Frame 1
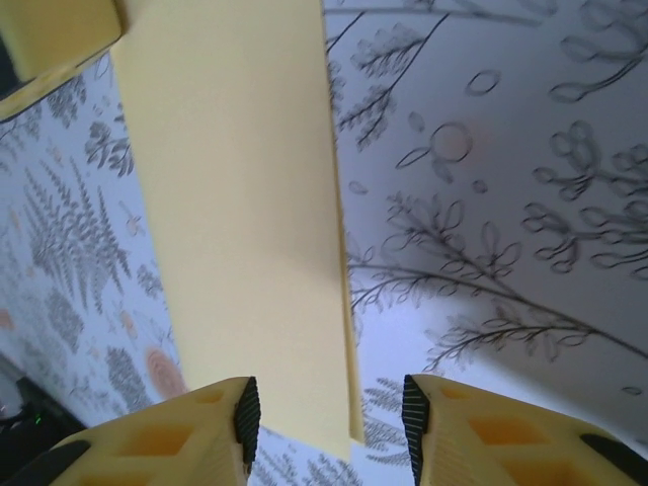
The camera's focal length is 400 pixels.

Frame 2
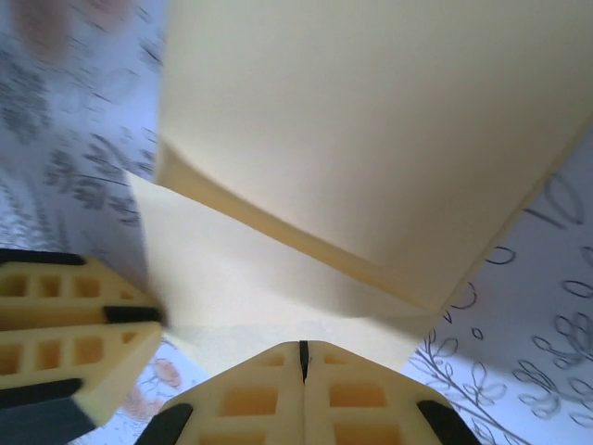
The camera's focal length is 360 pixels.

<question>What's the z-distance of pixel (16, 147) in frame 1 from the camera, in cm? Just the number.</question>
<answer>25.1</answer>
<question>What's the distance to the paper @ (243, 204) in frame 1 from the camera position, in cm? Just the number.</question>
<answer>13.7</answer>
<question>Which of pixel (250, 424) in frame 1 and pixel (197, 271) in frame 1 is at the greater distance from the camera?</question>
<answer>pixel (197, 271) in frame 1</answer>
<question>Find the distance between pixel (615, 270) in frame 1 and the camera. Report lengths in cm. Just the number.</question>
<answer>7.8</answer>
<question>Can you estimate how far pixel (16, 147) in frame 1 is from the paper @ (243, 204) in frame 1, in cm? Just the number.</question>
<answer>21.0</answer>
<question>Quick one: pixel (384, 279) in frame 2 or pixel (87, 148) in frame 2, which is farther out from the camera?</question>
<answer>pixel (87, 148) in frame 2</answer>
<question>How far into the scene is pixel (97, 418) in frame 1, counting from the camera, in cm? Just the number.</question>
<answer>33.0</answer>
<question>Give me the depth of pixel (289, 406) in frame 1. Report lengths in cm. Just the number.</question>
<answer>15.8</answer>
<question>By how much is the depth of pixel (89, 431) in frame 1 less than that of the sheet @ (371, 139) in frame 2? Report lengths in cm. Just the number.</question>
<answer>2.1</answer>
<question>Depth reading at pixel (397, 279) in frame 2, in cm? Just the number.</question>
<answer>9.5</answer>
